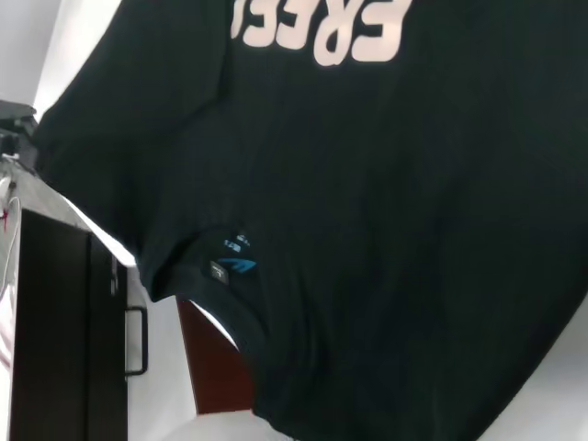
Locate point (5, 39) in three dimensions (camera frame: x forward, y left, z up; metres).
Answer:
(0.805, 0.421, 0.261)

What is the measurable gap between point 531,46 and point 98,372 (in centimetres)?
81.7

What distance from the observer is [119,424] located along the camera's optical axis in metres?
0.901

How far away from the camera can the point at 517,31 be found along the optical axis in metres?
0.260

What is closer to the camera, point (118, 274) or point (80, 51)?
point (80, 51)

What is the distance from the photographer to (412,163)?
0.283m

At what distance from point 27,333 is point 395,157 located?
2.226ft

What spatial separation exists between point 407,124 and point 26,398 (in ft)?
2.293

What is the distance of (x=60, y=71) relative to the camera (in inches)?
28.39

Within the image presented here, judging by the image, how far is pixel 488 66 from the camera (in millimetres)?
267

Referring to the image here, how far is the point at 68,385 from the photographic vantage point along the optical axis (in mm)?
828

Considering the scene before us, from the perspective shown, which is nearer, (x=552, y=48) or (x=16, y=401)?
(x=552, y=48)

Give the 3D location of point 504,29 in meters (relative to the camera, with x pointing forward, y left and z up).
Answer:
(0.264, -0.097, 0.090)

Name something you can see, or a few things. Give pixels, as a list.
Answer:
- blue neck label (237,256)

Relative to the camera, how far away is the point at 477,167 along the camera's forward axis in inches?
10.33

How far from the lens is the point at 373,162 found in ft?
0.967

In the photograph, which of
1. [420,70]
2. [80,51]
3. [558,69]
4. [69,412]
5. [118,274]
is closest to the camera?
[558,69]

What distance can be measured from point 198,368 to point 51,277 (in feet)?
0.846
